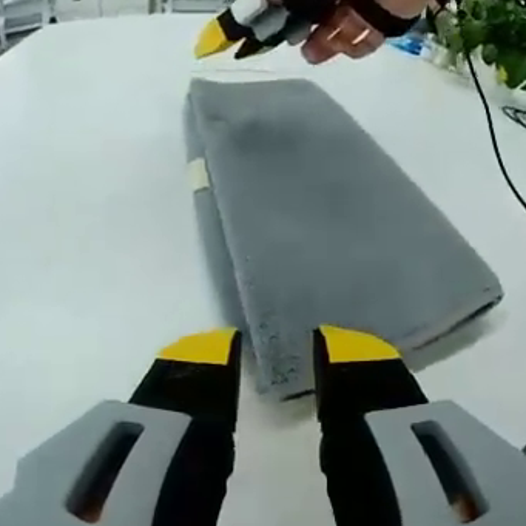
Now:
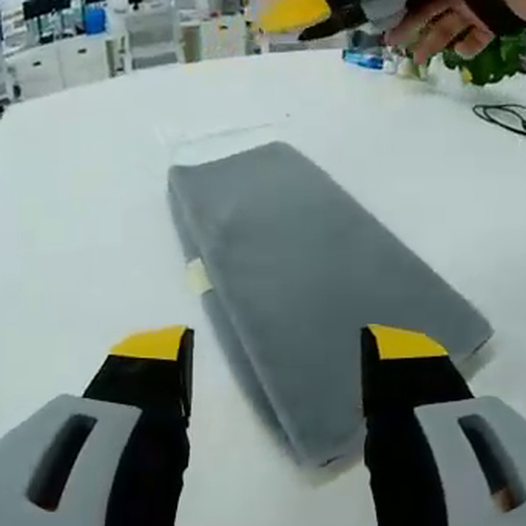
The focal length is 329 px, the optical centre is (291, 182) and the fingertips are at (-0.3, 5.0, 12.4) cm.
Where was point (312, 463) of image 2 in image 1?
[277, 395]
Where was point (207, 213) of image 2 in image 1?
[220, 121]
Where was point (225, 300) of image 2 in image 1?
[220, 199]
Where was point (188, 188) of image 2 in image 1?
[206, 99]
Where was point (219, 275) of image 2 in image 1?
[219, 175]
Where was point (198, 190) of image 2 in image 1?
[215, 102]
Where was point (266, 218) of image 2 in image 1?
[279, 136]
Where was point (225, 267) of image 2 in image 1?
[227, 171]
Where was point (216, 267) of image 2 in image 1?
[218, 168]
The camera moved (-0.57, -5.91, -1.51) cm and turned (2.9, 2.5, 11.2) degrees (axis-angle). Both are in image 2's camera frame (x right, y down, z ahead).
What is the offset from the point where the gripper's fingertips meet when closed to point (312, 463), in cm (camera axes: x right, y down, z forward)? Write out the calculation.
Same point in image 1: (277, 395)
Lens distortion: too large to triangulate
Estimated depth: about 13.4 cm
Right of the camera: about 1.2 cm
Down from the camera: about 15.9 cm
Offset = (right, down, depth) - fingertips = (1.2, 15.9, 13.4) - (-0.3, 5.0, 12.4) = (1.5, 10.9, 1.0) cm
Is that point where the fingertips would close? no
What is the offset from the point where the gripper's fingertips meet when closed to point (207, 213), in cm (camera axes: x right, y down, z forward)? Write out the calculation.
Same point in image 1: (220, 121)
Lens distortion: small
Without the rotation = (220, 121) rotated by (-2.9, -2.5, -11.2) degrees = (196, 154)
Parallax in y = 154 - 213 = -59 px
Pixels from centre = 154 - 182 = -28 px
Depth = (focal length * move down - pixels from centre * move ahead) / parallax = (329 * (-5.91) - (-28) * (-1.51)) / (-59) = (-1944.39 - 42.28) / (-59) = -1986.67 / (-59) = 33.7 cm
Right of the camera: about -8.8 cm
Down from the camera: about 3.3 cm
Offset = (right, down, depth) - fingertips = (-8.8, 3.3, 33.7) - (-0.3, 5.0, 12.4) = (-8.5, -1.7, 21.3) cm
Is that point where the fingertips would close? no
